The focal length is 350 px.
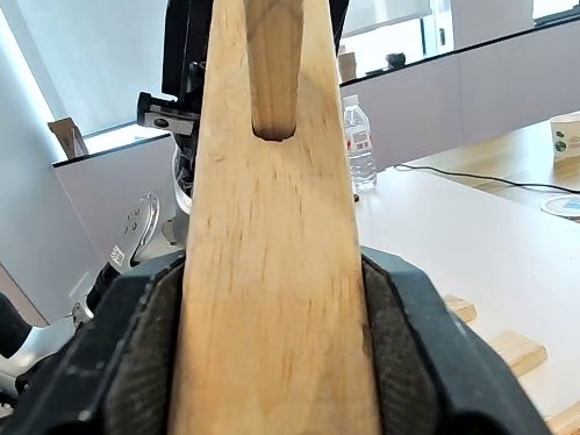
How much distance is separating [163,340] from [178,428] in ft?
0.056

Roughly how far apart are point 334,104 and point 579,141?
3.087ft

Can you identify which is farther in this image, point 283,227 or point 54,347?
point 54,347

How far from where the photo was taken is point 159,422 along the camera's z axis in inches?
2.51

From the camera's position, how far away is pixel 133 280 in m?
0.071

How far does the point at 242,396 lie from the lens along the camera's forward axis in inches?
2.65

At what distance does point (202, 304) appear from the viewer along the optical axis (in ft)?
0.249

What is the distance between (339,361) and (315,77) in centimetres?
8.5

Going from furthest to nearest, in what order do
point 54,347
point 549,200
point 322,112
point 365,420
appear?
point 549,200
point 54,347
point 322,112
point 365,420

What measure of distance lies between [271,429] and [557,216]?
686mm

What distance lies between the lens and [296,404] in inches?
2.66

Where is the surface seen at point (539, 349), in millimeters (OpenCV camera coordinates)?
(241, 129, 350)

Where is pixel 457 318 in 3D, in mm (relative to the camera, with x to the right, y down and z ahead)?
(29, 18, 62)

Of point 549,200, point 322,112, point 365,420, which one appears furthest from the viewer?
point 549,200

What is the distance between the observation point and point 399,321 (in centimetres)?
6.3

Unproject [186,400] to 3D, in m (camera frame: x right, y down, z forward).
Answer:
(-0.021, 0.036, 0.066)

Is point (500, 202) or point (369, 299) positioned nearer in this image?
point (369, 299)

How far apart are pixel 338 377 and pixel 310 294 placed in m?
0.018

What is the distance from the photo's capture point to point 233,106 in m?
0.107

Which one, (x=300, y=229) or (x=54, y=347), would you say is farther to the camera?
(x=54, y=347)

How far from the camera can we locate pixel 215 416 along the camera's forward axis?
6.5cm

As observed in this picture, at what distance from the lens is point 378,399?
0.069 metres

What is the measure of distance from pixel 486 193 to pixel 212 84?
0.757 m
